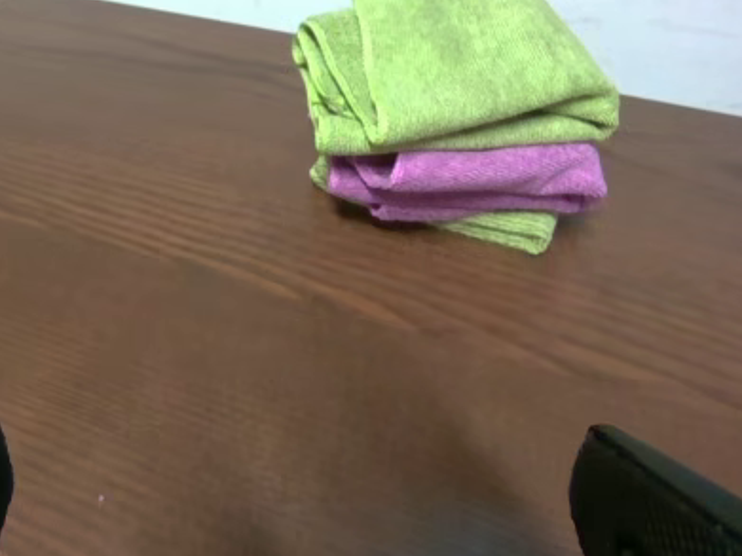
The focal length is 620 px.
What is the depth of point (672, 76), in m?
0.559
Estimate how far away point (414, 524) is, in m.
0.239
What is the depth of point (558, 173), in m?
0.333
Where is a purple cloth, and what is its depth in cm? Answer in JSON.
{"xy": [418, 186], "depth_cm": 32.1}
